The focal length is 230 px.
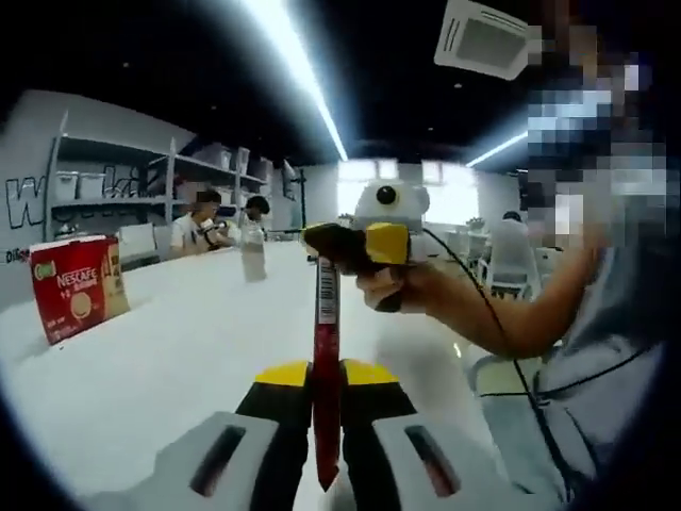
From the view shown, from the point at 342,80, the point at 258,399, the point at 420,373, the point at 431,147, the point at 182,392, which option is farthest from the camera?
the point at 431,147

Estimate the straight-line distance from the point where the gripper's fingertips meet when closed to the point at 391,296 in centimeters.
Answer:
12.8

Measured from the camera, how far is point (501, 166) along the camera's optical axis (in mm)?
4138

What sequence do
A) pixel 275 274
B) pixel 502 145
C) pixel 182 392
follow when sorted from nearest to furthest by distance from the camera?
pixel 182 392
pixel 275 274
pixel 502 145

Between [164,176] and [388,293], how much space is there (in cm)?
333.0

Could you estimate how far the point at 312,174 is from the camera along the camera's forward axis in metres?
5.54

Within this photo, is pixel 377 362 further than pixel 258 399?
Yes

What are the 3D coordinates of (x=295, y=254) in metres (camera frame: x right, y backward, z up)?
(-0.190, -1.139, 0.014)

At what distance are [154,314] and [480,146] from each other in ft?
18.00

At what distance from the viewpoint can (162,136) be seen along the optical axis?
213.0cm

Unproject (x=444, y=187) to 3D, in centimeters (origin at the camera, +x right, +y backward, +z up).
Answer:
(272.5, -480.0, 170.0)

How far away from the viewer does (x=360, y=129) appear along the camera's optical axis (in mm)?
3714

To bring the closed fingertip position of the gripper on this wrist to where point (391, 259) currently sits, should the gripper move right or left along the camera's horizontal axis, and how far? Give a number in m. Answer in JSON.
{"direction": "right", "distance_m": 0.039}

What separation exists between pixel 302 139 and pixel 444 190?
11.419 ft

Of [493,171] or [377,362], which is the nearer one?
[377,362]

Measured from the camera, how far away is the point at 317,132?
12.399ft

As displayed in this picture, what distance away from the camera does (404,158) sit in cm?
490.9

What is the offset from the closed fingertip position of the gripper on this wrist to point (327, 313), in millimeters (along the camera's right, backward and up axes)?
(0, 0, 19)

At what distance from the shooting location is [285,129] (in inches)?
138.47

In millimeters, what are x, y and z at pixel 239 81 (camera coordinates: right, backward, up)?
(-1099, -1878, 2092)

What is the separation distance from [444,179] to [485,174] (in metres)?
1.22

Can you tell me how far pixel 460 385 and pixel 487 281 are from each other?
1.85 m

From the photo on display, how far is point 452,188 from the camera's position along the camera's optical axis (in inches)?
186.83

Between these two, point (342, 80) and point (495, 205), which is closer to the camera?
point (342, 80)

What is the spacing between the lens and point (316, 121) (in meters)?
3.34

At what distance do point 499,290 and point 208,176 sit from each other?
400.1 centimetres

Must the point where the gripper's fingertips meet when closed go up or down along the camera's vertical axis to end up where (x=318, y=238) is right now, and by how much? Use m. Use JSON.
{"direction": "up", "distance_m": 0.061}
